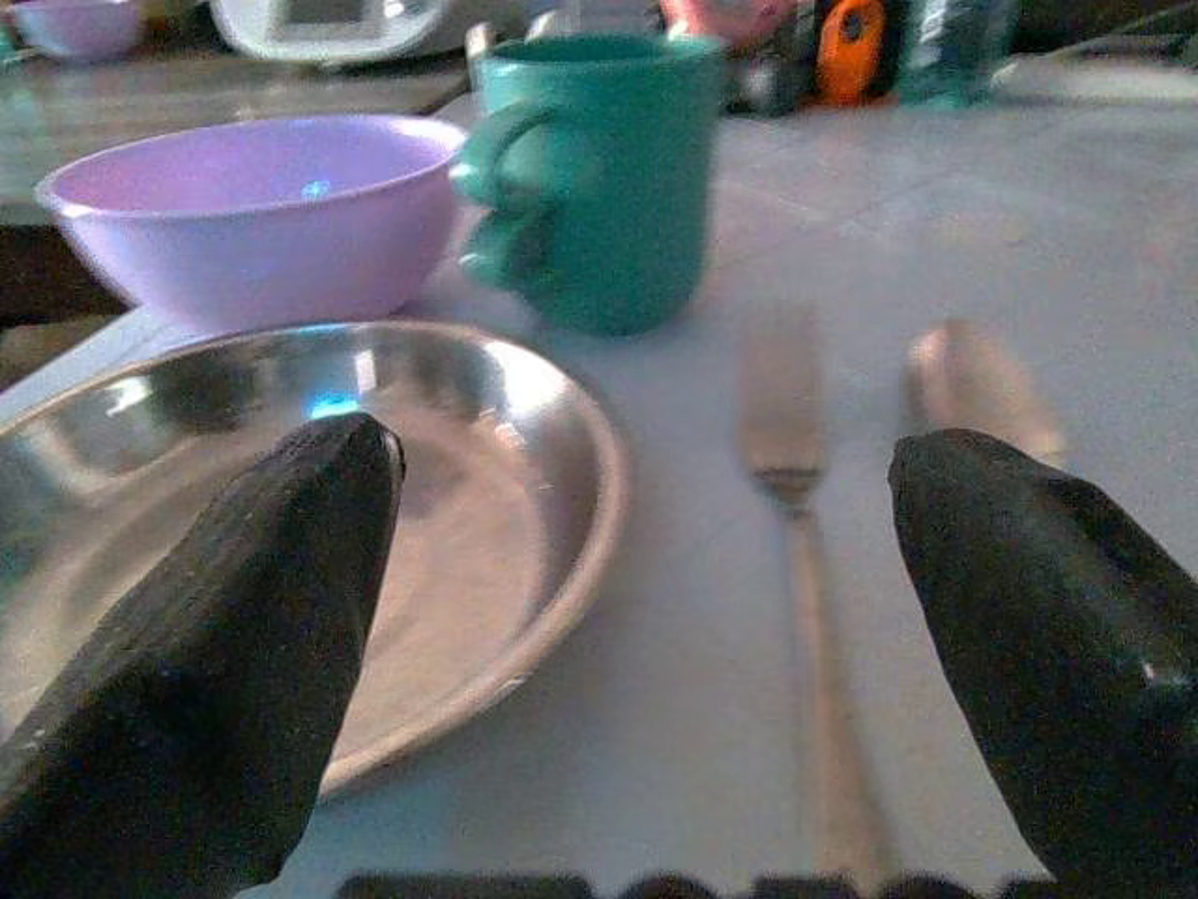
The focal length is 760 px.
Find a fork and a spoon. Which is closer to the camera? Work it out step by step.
Fork: pixel (779, 351), depth ≈ 25.8 cm
Spoon: pixel (970, 384), depth ≈ 21.3 cm
Comparison: 21.3 < 25.8
Closer to the camera: spoon
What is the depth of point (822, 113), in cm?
54.7
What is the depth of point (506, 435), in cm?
20.0
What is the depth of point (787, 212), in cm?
37.8
